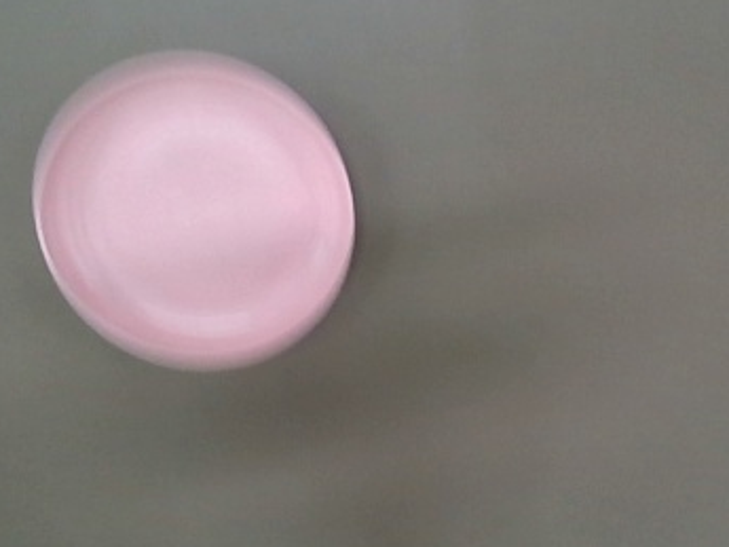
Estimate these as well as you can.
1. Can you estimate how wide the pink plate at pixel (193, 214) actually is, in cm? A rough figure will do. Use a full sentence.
The estimated width of the pink plate at pixel (193, 214) is 20 centimeters.
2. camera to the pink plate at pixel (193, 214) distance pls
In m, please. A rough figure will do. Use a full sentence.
The pink plate at pixel (193, 214) is at a depth of 0.55 meters.
